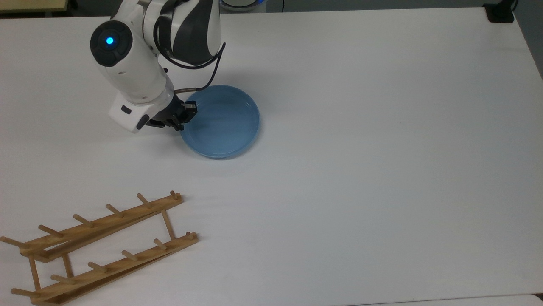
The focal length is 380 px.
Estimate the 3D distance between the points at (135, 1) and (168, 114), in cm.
22.2
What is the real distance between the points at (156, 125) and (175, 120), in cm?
4.9
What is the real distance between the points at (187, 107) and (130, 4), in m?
0.250
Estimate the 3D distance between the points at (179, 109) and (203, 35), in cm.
22.9
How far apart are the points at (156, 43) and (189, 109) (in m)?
0.212
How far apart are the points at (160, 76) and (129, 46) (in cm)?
10.7
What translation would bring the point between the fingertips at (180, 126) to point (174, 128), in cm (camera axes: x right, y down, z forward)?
-1.0, 0.4, -1.5
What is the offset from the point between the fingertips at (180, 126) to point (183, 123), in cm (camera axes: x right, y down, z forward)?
1.3, -0.8, -1.7
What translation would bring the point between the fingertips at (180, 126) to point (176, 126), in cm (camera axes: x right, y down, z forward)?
-0.2, 0.2, -2.8
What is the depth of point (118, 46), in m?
0.572
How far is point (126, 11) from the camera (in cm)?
61.2
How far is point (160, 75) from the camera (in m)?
0.673
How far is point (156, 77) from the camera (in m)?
0.653
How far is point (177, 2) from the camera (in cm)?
63.4
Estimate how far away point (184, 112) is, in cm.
86.6
